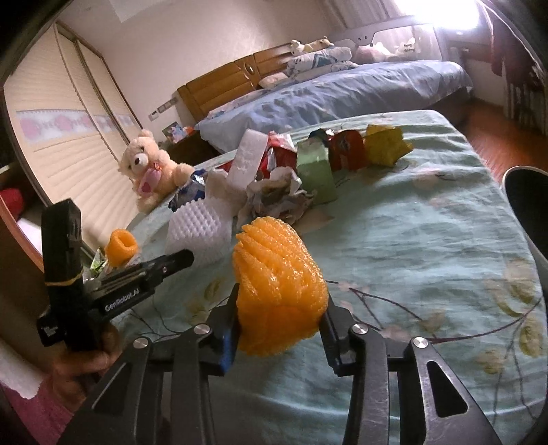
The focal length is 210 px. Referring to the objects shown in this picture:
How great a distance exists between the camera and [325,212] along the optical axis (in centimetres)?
19.2

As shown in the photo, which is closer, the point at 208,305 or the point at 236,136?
the point at 208,305

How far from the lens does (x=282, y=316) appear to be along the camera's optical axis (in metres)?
0.084

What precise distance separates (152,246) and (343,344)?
1.107ft

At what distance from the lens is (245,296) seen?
3.32 inches

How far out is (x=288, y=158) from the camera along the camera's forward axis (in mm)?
220

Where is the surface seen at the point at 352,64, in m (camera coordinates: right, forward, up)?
(0.594, 1.181, 1.370)

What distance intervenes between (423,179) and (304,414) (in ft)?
0.677

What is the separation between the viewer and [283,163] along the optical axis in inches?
8.71

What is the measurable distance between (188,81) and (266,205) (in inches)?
91.74

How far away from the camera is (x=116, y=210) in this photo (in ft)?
2.184

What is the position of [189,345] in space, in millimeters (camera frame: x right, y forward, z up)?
(-32, 64, -40)

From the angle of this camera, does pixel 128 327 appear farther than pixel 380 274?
Yes

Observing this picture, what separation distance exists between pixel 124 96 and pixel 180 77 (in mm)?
636

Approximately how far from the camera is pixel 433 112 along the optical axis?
0.818 ft

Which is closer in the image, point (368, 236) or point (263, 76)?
point (368, 236)

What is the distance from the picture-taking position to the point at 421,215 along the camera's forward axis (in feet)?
0.458
